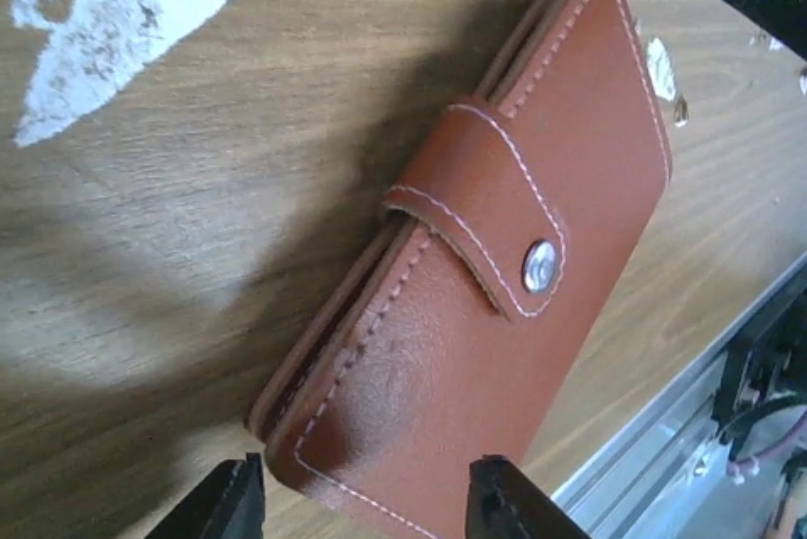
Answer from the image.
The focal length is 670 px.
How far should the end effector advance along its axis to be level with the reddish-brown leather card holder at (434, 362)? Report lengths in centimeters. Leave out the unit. 2.2
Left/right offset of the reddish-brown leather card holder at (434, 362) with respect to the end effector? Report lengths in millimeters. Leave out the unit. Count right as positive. +12
